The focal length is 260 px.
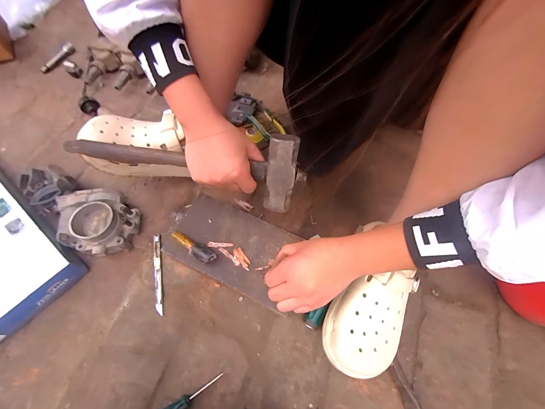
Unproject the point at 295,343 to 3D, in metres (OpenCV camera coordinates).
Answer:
(0.037, 0.223, 0.411)

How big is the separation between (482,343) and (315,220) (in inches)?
13.10

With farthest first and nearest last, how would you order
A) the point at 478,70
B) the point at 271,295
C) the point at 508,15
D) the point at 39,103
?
1. the point at 39,103
2. the point at 271,295
3. the point at 478,70
4. the point at 508,15

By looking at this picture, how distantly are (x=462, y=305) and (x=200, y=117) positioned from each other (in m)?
0.517

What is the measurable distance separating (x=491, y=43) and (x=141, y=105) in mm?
658

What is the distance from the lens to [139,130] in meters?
0.438

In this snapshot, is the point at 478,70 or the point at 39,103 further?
the point at 39,103

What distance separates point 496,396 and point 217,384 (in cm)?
41.5

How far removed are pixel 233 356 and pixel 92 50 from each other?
2.436 feet

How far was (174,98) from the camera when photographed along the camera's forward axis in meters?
0.325

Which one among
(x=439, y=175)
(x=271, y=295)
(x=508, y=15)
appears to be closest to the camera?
(x=508, y=15)

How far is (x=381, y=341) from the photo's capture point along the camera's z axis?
342 mm

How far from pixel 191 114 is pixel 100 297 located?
0.344m

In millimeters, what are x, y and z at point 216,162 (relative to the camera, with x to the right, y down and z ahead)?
(-75, -55, 341)

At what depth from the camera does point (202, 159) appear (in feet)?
1.126

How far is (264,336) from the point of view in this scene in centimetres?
41.3

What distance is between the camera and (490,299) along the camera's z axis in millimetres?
436

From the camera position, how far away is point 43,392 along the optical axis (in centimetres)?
36.9

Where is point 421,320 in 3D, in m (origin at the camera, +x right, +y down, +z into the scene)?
(0.250, 0.195, 0.425)

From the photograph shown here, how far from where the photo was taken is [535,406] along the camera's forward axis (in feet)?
1.198

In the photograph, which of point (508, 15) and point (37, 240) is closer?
point (508, 15)

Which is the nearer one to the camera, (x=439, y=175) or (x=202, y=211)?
(x=439, y=175)

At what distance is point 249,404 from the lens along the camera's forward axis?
1.221 ft
